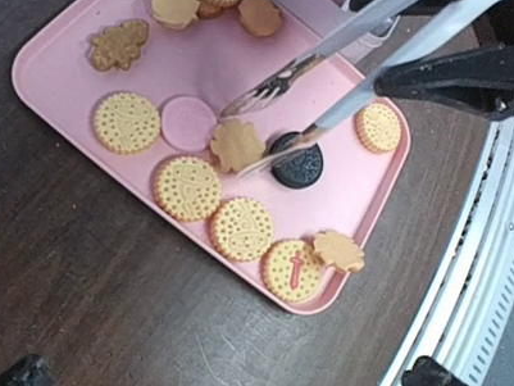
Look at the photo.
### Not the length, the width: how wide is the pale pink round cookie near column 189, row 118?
About 4.2 cm

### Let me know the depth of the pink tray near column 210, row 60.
About 35.0 cm

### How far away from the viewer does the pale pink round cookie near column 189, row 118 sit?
About 32.7 cm

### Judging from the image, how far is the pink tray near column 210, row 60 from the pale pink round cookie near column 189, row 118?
About 5.8 cm

